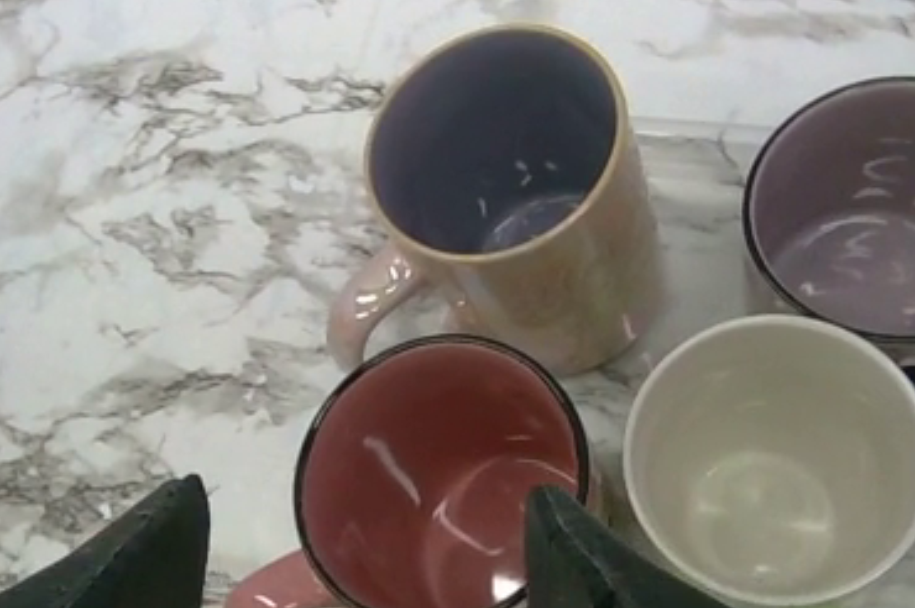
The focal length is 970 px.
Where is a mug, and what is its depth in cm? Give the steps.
Position in the image: (508, 194)
Edges: (370, 194), (649, 201)
Apparent size = √((649 − 370)² + (201 − 194)²) = 279 px
Physical size ≈ 9.2 cm
Depth = focal length × physical size ÷ apparent size = 970 × 9.2 ÷ 279 = 32.0 cm
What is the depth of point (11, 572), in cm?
45.6
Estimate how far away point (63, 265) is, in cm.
50.7
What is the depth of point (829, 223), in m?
0.367
